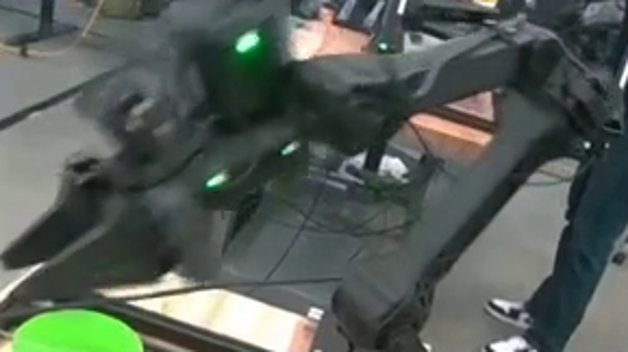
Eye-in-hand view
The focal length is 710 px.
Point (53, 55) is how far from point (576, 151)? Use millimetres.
I get 4302 millimetres.
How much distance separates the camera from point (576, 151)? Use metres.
That's 0.638 metres.
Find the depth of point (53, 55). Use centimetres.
Roughly 444.9 centimetres.
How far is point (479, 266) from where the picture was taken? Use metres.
Depth: 3.061 metres.
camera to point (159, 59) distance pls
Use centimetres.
Approximately 43.2 centimetres.
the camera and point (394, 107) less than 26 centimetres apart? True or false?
false
